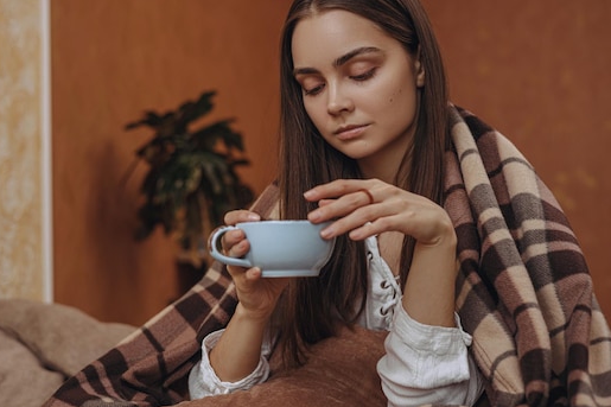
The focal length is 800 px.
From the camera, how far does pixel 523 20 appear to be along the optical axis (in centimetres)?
468

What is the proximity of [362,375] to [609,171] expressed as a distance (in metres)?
3.62

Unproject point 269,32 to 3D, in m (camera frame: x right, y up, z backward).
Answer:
(-0.24, 1.14, -5.35)

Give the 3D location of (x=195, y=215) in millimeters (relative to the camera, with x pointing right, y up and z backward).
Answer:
(-498, -54, -3620)

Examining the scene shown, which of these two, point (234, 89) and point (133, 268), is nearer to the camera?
point (133, 268)

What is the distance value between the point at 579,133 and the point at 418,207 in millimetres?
3833

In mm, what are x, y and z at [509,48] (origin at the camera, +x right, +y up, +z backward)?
(1190, 907, -4721)

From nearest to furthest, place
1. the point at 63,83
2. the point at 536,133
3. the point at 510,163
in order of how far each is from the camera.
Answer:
the point at 510,163 → the point at 63,83 → the point at 536,133

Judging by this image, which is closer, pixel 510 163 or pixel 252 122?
pixel 510 163

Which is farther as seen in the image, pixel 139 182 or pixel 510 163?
pixel 139 182

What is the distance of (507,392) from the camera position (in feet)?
3.41

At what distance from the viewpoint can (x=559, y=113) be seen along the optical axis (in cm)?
459

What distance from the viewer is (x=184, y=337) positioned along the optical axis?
1.44 meters

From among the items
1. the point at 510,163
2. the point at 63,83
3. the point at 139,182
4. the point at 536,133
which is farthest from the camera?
the point at 536,133

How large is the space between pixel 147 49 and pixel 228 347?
9.67 ft

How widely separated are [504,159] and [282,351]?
1.59 ft

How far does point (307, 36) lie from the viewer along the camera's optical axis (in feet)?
4.19

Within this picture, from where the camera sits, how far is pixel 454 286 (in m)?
1.12

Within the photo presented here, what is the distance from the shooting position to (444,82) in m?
1.34

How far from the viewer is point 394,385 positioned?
1125mm

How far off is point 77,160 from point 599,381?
2788 millimetres

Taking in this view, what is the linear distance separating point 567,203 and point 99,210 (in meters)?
2.60

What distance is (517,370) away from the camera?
1.06m
